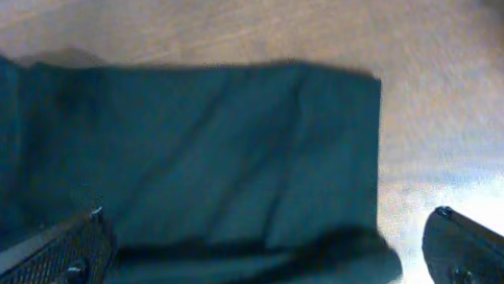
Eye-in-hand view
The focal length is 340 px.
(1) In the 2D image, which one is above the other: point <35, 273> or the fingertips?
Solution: the fingertips
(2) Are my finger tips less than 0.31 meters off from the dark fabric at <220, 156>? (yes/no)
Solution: yes
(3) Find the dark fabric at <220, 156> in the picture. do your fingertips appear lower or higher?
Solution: lower
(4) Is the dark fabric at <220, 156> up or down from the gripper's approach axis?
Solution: down
